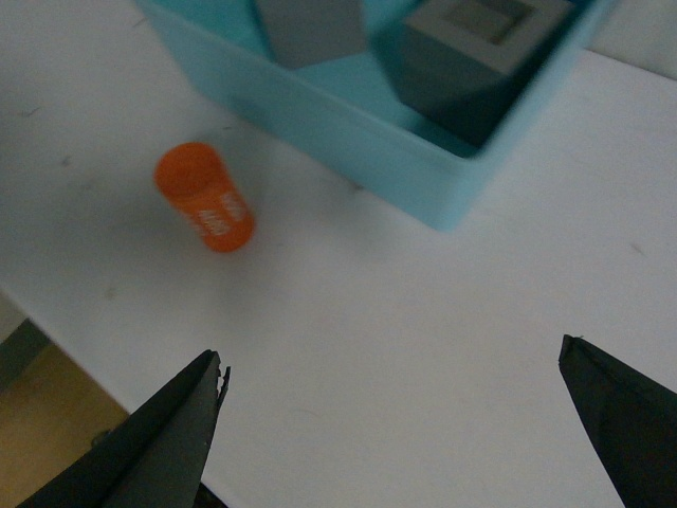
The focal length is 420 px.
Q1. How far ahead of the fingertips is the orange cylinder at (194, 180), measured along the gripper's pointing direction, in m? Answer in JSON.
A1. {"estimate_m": 0.185}

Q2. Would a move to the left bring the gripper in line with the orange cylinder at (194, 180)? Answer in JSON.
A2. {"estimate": true}

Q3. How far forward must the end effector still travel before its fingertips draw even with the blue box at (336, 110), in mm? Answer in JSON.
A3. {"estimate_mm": 187}

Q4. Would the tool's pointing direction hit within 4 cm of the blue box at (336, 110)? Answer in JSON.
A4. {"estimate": true}

